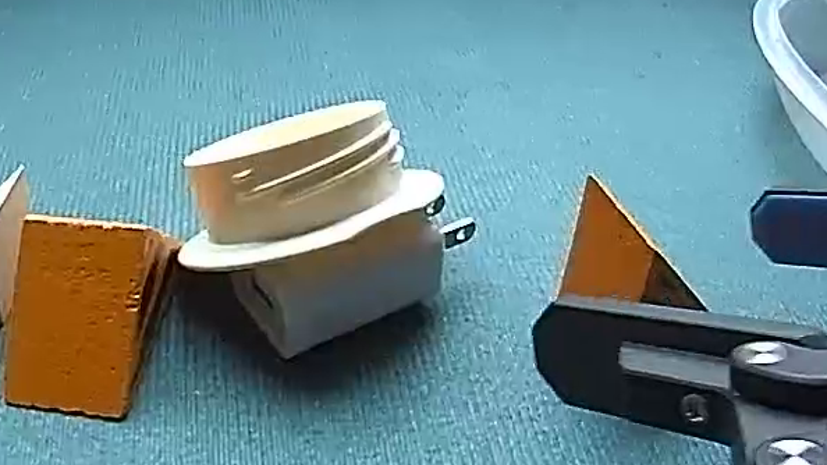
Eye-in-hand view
Looking at this photo, what's the depth of the orange block @ (91, 283)?

Looks like 18.4 cm.

How wide must the gripper open to fit around the orange block @ (91, 283)?

Just about 3.2 cm.

Tell me the distance from the camera to the cream round flanged cap @ (306, 181).

Somewhere near 18.2 cm.

